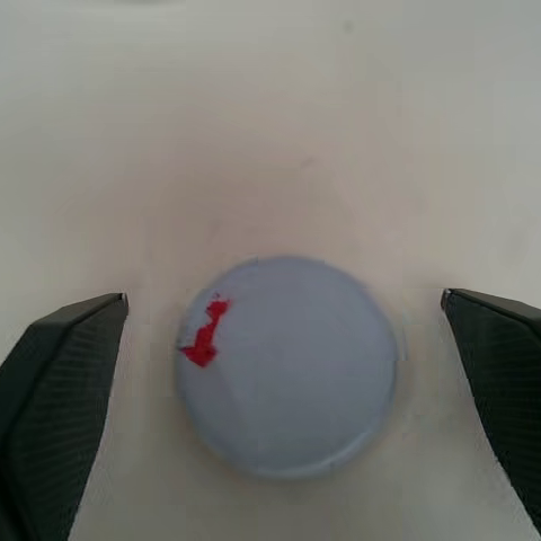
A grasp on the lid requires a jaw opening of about 4.7 centimeters.
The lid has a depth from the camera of 9.3 centimeters.
